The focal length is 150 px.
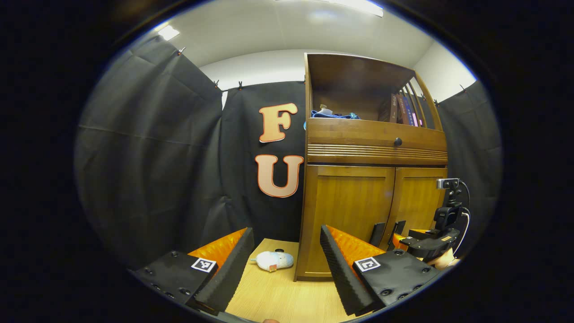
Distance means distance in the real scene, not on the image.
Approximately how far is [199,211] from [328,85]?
1.195 m

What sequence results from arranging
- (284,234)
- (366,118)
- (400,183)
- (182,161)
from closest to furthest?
(400,183)
(182,161)
(366,118)
(284,234)

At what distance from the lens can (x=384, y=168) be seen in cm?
35.5

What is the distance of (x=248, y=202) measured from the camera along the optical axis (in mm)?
1000

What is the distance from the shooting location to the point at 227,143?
98.4 cm

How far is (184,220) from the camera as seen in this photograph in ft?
2.045

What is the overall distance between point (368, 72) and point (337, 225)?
80.6 centimetres

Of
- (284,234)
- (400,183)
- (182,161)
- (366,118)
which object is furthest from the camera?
(284,234)

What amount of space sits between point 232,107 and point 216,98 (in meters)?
0.165

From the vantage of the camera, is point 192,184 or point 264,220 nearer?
point 192,184

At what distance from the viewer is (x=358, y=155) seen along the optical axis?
14.81 inches

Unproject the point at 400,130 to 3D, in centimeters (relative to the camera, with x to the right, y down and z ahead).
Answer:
(36.9, -12.2, 34.4)

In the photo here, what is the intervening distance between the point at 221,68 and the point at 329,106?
1.291m

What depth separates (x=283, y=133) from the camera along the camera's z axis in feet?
3.119

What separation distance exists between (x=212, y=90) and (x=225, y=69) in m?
0.545

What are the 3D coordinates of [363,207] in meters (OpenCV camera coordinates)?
(0.232, 0.148, 0.368)

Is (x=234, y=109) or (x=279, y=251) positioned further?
(x=234, y=109)

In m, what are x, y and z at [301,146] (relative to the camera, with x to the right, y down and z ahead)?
(0.097, -0.129, 0.917)

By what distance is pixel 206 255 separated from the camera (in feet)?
0.242

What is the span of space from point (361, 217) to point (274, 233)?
0.784 metres

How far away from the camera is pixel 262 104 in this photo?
3.312 feet

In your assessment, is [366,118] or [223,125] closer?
[366,118]

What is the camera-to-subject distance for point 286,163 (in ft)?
3.035
